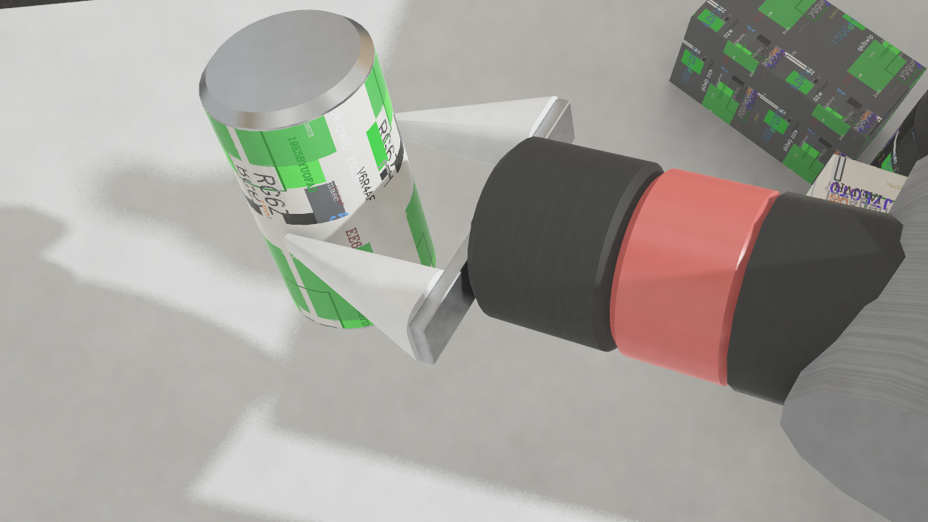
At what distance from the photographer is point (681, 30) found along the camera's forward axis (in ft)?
2.47

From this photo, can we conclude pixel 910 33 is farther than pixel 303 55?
Yes

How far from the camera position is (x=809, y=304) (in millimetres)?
327

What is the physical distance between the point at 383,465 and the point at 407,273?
0.28 meters

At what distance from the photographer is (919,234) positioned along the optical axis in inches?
12.79

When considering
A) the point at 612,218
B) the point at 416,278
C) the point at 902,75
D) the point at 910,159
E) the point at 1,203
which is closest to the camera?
the point at 612,218

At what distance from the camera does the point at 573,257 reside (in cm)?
36.0

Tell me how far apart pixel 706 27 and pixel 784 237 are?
1.172 ft

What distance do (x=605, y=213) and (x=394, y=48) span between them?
0.42m

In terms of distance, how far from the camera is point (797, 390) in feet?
1.07

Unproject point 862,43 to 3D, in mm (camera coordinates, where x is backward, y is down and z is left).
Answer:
(-660, -131, -239)

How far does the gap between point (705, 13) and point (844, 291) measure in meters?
0.38

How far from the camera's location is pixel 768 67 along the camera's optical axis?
65.3 cm

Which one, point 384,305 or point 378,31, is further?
point 378,31

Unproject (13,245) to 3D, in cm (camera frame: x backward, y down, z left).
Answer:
(-68.7, -1.0, 28.1)

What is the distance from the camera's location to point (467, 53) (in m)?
0.74

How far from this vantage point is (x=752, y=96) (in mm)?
682

